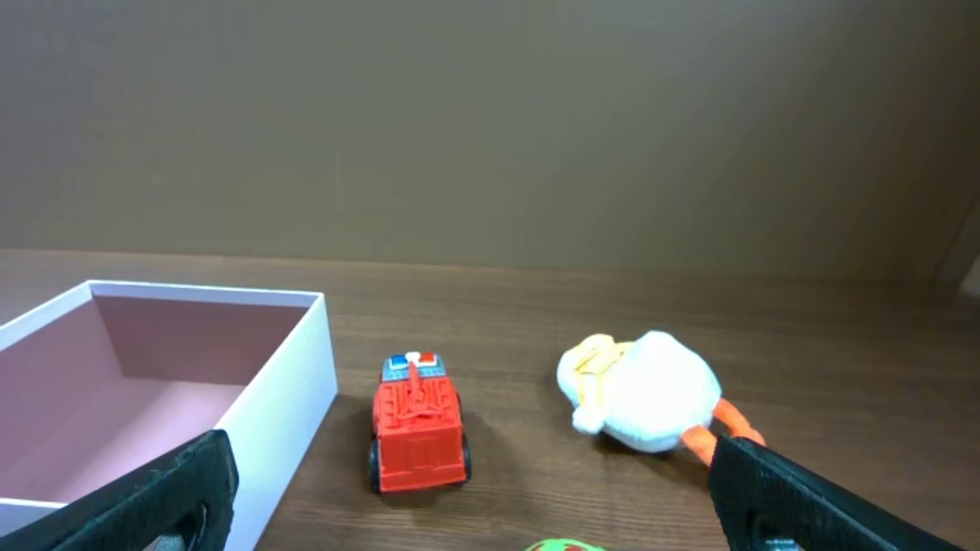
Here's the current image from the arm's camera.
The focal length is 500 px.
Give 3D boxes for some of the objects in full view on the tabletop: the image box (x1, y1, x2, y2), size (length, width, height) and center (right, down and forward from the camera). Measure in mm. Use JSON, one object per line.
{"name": "red toy truck", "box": [369, 352, 472, 493], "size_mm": [67, 56, 68], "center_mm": [-46, 101, 315]}

